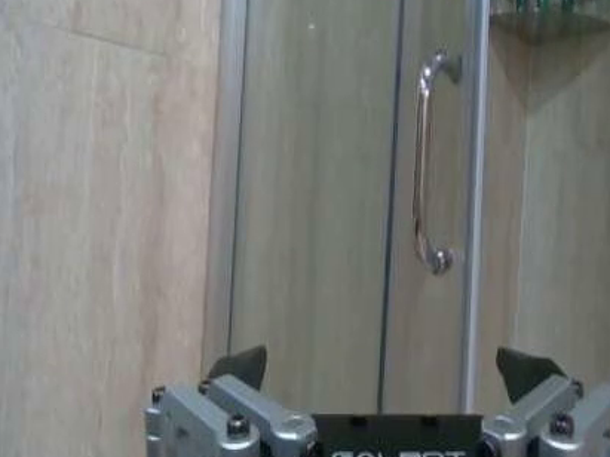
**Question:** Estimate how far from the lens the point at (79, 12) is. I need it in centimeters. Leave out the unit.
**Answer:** 68

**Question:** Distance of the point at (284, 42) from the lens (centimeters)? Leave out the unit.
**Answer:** 69

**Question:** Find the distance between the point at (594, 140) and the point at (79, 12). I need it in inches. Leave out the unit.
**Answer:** 42

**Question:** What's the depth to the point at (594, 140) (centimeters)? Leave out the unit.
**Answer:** 108

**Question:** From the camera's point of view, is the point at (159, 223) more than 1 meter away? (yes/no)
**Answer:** No.

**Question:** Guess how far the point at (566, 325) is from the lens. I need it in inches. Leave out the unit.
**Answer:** 44

